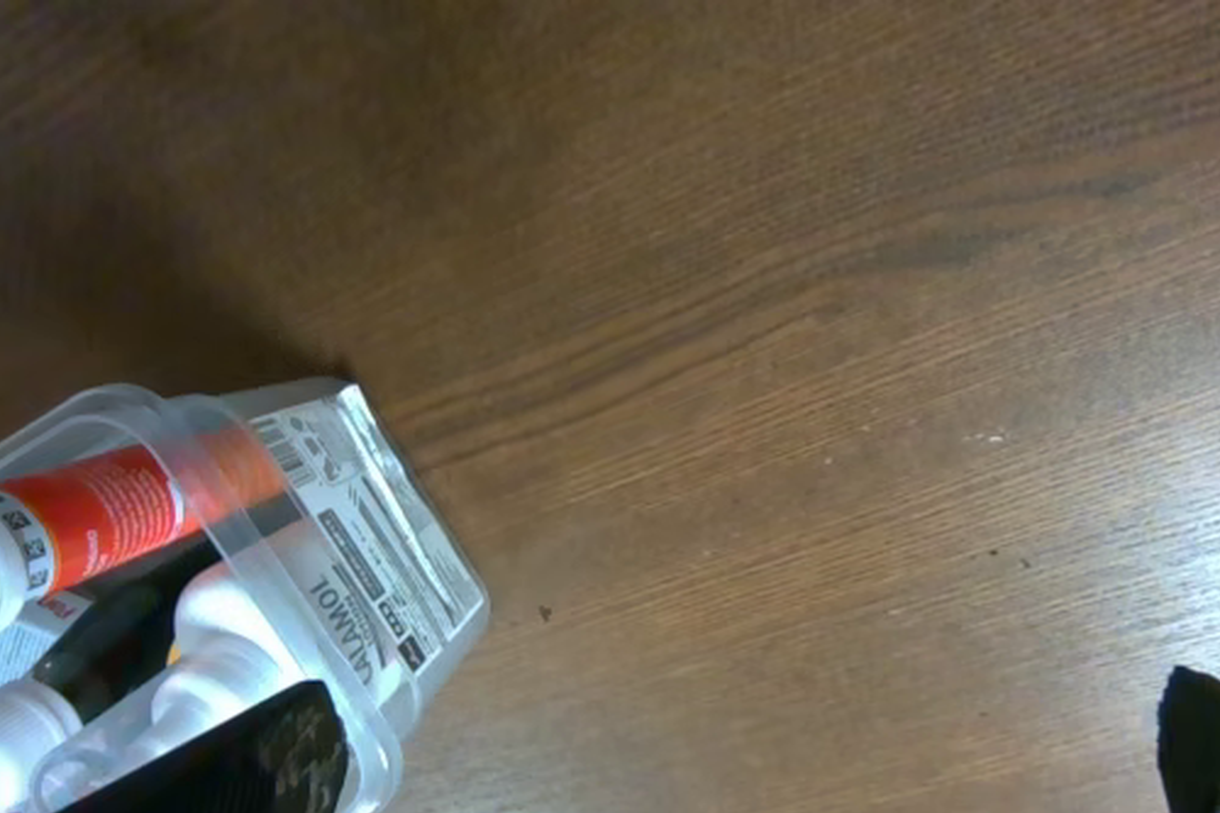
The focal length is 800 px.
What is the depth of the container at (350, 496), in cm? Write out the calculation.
Physical span: about 12.7 cm
Opposite edges: (96, 388), (436, 689)
Span in pixels = sqrt((436 - 96)^2 + (689 - 388)^2) = 454 px
Depth = focal length * physical span / span in pixels = 800 * 12.7 / 454 = 22.4 cm
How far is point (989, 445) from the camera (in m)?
0.27
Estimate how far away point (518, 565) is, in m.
0.30
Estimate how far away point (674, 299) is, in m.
0.27
